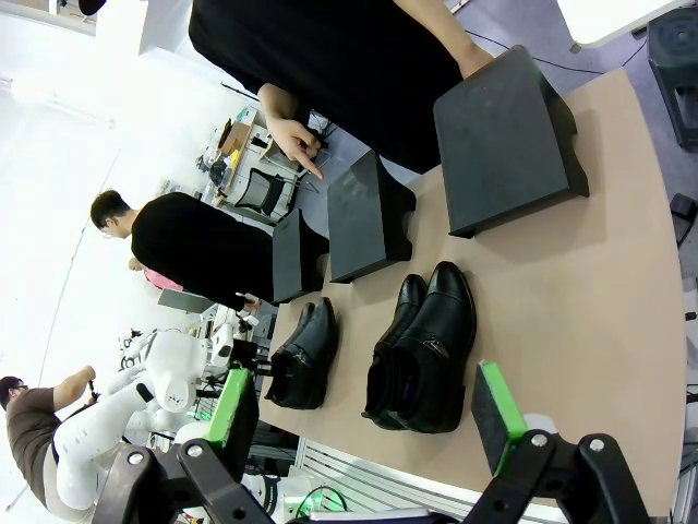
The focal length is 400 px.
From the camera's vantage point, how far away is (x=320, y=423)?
86.7cm

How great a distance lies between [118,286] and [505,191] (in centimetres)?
487.1

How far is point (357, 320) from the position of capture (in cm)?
87.7

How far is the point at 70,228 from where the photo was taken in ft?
12.749

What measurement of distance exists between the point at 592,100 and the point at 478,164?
0.215m

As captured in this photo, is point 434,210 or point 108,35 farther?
point 108,35

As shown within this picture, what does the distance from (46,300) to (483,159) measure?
4801 millimetres

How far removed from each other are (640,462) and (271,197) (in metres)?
4.095

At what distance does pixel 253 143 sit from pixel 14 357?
3.712 meters

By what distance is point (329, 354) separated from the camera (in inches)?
35.38

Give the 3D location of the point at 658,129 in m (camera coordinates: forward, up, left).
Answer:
(1.045, 0.503, -1.103)

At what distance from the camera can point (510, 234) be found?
1.864ft

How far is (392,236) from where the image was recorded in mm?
768

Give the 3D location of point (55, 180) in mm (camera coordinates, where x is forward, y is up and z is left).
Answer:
(3754, 1075, 3552)

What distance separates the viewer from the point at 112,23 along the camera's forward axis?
2.826 metres

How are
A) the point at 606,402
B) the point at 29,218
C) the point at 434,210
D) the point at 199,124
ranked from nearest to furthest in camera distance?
the point at 606,402 < the point at 434,210 < the point at 29,218 < the point at 199,124

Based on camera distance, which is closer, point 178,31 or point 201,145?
point 178,31

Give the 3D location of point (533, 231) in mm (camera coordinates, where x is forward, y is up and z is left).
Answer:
(531, 55, -266)

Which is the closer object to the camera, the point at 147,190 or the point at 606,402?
the point at 606,402

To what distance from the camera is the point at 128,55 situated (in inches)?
129.57

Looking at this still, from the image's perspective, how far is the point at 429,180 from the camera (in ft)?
2.656

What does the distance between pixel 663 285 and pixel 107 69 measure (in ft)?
16.023

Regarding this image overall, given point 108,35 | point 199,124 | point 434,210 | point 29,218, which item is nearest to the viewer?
point 434,210
